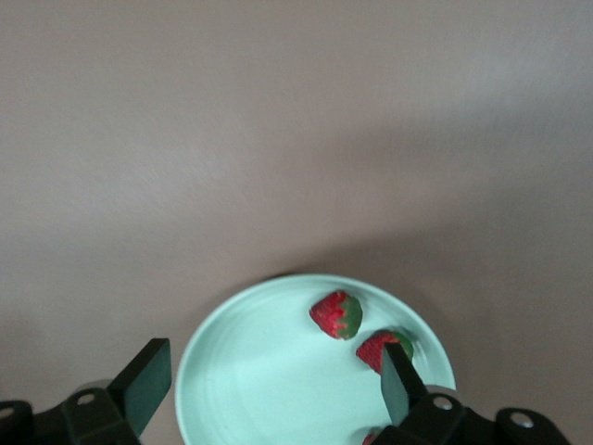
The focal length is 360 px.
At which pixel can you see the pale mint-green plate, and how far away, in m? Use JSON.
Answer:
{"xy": [241, 372], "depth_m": 0.280}

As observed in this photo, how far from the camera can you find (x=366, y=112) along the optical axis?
0.806 feet

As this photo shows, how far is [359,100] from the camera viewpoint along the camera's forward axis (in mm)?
244

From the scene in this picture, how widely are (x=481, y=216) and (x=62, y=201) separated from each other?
307 millimetres

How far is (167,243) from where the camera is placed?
268mm

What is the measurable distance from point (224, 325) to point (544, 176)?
0.825 ft

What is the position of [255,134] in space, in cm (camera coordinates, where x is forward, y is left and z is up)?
(25.2, 3.1, 6.4)

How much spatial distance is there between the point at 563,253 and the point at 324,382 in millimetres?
200

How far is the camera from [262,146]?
0.830 ft

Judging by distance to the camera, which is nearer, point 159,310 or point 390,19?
point 390,19

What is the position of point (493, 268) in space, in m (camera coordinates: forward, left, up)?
(0.261, -0.142, -0.031)

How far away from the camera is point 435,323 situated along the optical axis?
0.27 m

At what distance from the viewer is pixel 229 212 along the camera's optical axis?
262 millimetres

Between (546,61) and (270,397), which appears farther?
(270,397)

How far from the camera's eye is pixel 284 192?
25.8cm

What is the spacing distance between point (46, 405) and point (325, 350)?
9.38 inches

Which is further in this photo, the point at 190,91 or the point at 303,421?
the point at 303,421

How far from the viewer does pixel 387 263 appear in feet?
0.87
